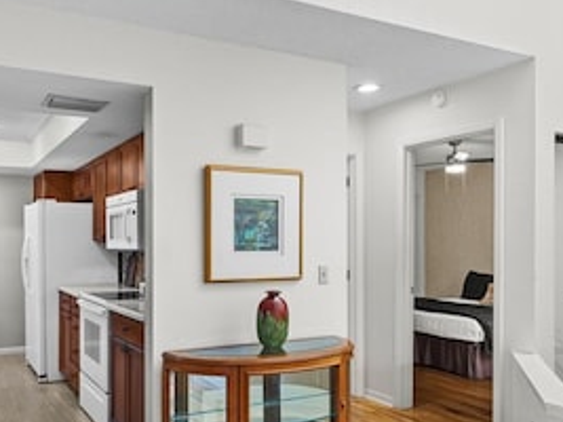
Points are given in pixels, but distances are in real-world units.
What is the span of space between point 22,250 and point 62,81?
12.9 ft

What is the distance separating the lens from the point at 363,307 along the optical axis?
456 centimetres

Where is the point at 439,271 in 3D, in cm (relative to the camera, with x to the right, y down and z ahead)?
(191, 80, 737)

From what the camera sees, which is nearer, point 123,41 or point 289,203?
point 123,41

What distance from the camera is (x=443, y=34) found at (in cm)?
312

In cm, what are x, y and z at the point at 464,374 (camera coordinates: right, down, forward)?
(165, 156, 541)

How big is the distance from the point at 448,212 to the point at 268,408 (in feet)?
16.8

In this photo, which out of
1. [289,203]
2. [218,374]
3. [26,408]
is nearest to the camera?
[218,374]

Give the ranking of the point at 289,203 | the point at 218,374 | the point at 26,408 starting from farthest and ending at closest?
the point at 26,408 > the point at 289,203 > the point at 218,374

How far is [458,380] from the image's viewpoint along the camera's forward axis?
5.30 metres

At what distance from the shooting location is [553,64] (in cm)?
370

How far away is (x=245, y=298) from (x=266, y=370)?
0.50 m

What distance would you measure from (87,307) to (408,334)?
8.15 feet

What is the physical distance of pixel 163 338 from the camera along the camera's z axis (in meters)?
2.77

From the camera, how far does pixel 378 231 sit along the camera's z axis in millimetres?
4493

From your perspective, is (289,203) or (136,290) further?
(136,290)

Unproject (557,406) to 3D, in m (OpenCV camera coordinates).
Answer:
(1.14, 0.84, 2.52)

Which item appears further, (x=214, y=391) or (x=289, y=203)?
(x=289, y=203)

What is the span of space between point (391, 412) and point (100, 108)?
10.0 ft

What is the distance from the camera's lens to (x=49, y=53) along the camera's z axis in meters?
2.51

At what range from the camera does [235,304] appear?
119 inches

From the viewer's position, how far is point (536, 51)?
3.60 meters

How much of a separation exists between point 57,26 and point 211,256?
1383mm
